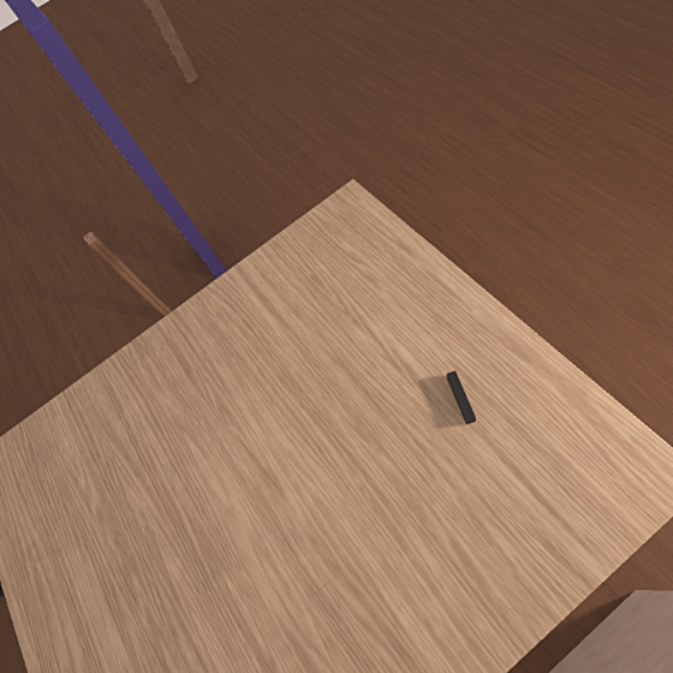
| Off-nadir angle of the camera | 29 degrees |
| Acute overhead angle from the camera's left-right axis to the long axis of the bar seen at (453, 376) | 74 degrees |
